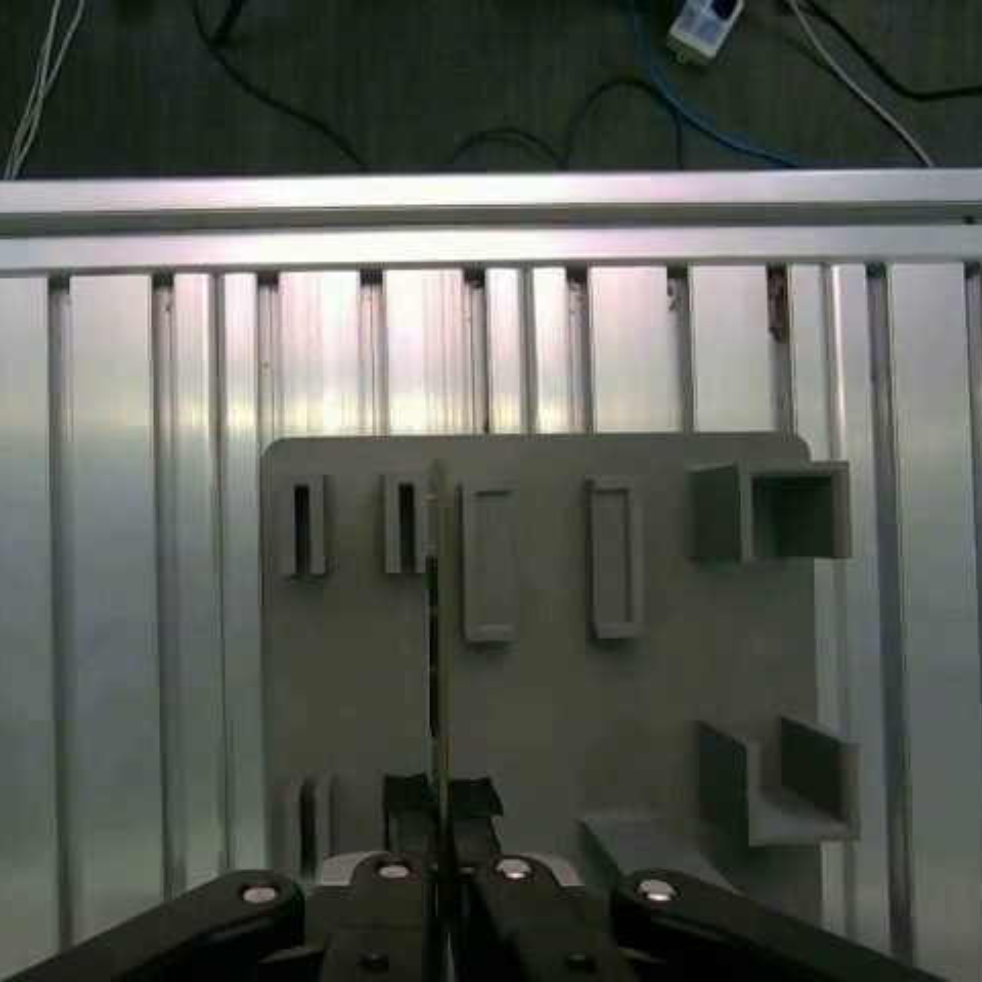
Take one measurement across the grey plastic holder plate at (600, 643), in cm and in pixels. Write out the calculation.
Physical size ~ 20.6 cm
Edges: (264, 681), (813, 675)
Size in the image = sqrt((813 - 264)**2 + (681 - 675)**2) = 549 px
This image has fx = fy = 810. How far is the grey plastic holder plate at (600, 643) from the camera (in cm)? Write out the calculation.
Distance from the camera = focal length * physical size / size in the image = 810 * 20.6 / 549 = 30.4 cm
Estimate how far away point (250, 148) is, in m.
1.14
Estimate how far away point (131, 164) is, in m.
1.14
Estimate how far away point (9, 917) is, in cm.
30.1
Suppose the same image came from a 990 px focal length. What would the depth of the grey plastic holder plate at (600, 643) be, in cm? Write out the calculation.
Distance from the camera = focal length * physical size / size in the image = 990 * 20.6 / 549 = 37.1 cm
